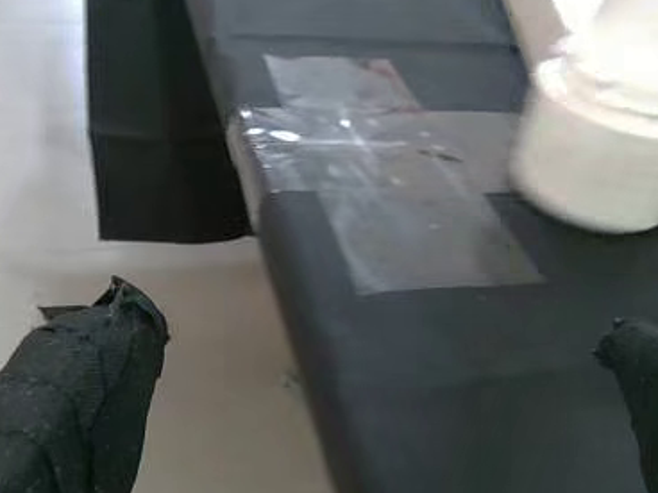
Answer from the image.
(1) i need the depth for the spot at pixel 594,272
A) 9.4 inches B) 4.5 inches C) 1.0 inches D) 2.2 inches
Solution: A
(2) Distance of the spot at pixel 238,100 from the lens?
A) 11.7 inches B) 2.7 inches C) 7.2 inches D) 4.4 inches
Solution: A
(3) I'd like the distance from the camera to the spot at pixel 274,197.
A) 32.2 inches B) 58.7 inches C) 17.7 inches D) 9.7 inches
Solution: D
